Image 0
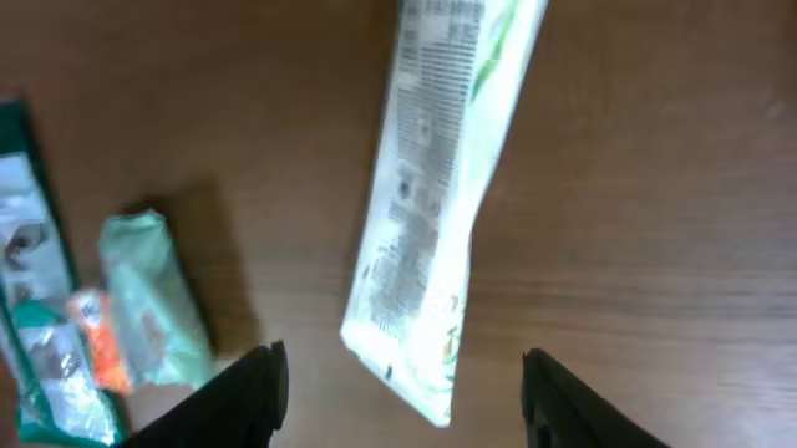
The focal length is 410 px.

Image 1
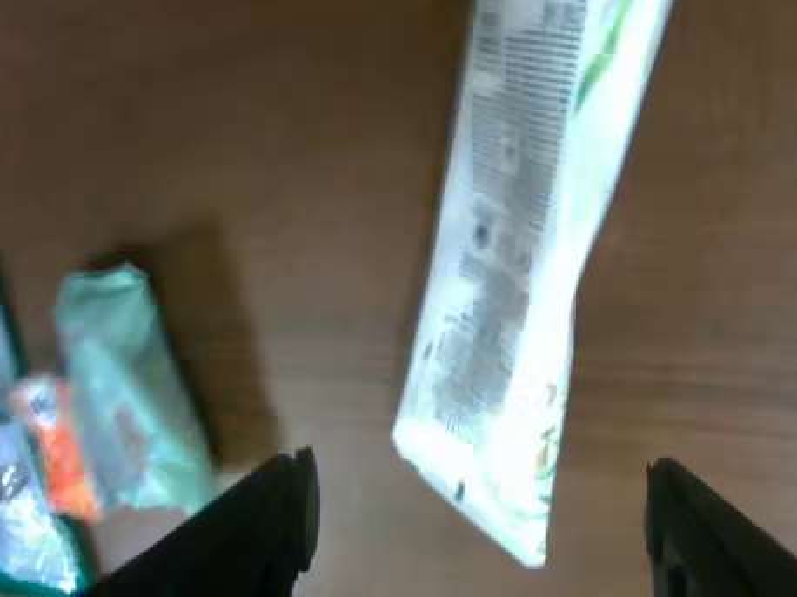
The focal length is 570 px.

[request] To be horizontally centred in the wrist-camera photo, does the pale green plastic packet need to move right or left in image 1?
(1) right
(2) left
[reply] (1)
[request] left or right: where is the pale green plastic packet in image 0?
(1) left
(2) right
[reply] (1)
